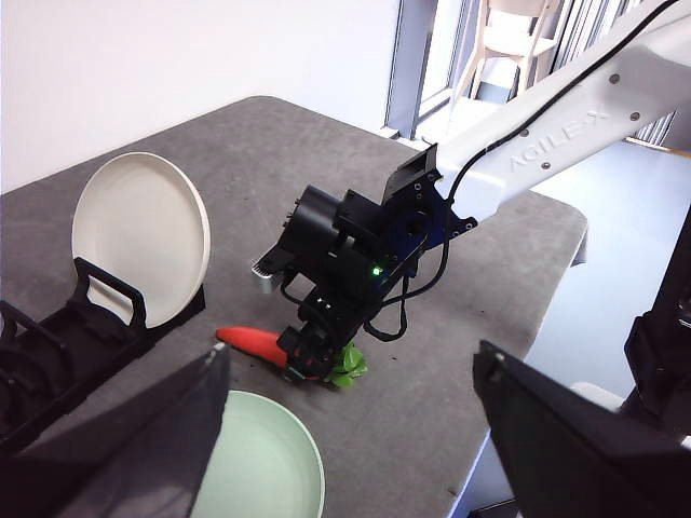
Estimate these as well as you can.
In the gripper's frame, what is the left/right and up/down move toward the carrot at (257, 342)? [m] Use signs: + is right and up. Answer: [-0.109, -0.211]
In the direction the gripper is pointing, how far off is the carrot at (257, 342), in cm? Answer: 37.3
